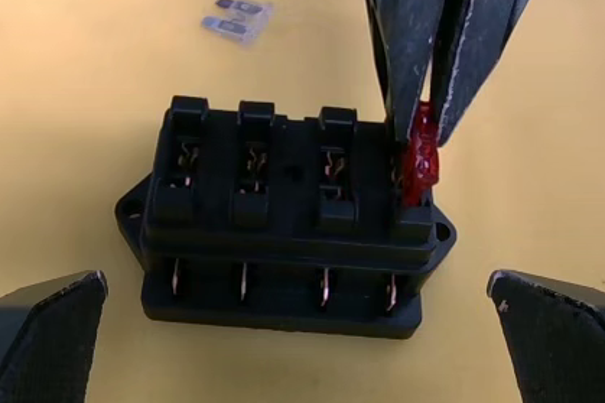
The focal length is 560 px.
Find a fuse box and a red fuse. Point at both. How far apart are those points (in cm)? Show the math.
Fuse box: at (282, 220), depth ≈ 12.8 cm
Red fuse: at (419, 169), depth ≈ 11.9 cm
Gap across the image ≈ 3.0 cm
Depth gap = 12.8 − 11.9 = 0.9 cm
Straight-line distance = √(gap across the image² + depth gap²) = √(3.0² + 0.9²) = 3.1 cm
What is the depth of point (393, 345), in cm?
14.2
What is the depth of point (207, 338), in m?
0.14
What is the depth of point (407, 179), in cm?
12.2
